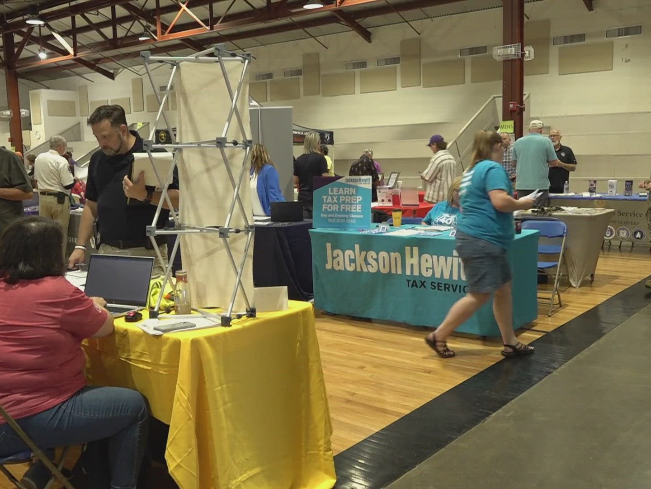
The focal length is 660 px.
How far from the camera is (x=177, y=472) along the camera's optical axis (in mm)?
1955

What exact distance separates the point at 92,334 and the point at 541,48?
440 inches

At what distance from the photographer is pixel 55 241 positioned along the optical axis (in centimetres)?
200

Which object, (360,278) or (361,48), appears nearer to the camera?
(360,278)

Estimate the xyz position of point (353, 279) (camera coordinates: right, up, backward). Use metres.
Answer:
(0.21, -0.25, -4.77)

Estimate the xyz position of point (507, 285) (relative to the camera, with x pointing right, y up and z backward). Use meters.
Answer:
(1.03, -0.23, -3.73)

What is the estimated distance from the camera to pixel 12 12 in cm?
1534

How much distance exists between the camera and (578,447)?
270 cm

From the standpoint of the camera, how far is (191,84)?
217 cm

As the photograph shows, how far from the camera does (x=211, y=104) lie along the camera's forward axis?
2.18m

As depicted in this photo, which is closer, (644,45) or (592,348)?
(592,348)

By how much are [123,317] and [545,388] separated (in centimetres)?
221

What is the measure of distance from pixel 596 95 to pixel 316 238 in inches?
315

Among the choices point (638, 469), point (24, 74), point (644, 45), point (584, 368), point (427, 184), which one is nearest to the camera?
point (638, 469)

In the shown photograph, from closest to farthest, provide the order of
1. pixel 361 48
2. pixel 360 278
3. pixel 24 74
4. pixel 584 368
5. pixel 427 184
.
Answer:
pixel 584 368 < pixel 360 278 < pixel 427 184 < pixel 361 48 < pixel 24 74

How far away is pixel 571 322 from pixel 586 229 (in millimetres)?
1337

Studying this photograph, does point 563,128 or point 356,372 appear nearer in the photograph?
point 356,372

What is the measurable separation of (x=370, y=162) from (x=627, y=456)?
23.1ft

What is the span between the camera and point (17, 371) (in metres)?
1.86

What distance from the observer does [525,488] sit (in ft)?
7.79

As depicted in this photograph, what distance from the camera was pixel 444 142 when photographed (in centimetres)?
711

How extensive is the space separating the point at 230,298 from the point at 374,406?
4.08ft

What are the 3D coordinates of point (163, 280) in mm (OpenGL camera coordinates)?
(-560, -125, -2275)
